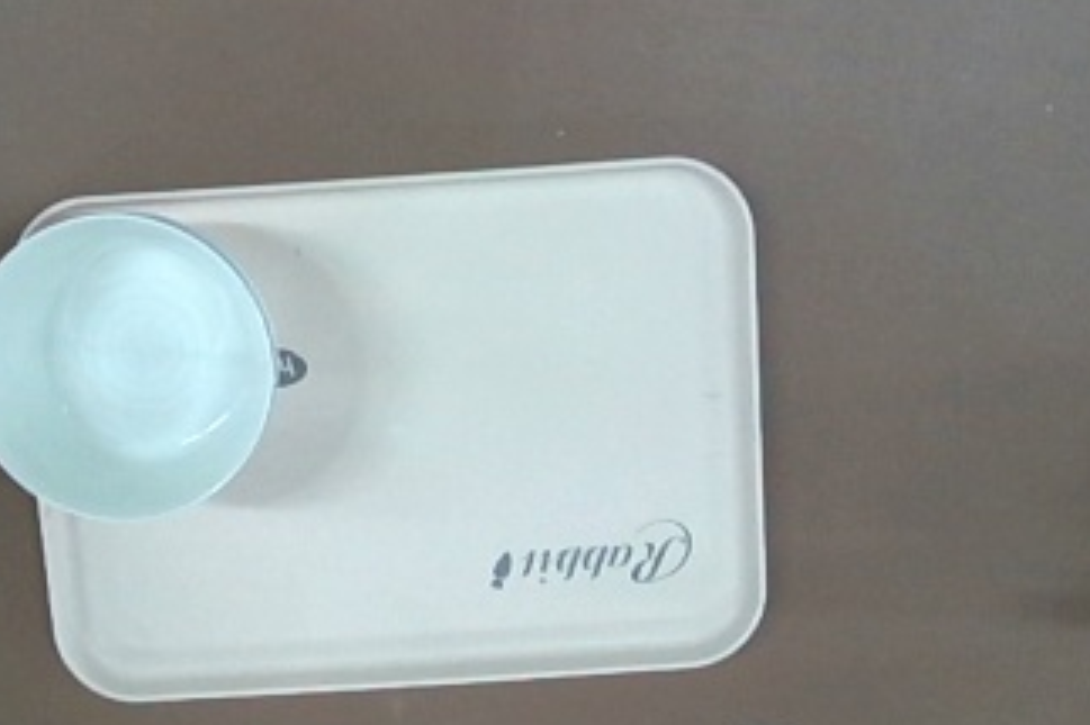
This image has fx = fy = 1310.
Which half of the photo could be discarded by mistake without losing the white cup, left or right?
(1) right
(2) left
(1) right
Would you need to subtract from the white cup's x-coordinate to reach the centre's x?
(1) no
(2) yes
(1) no
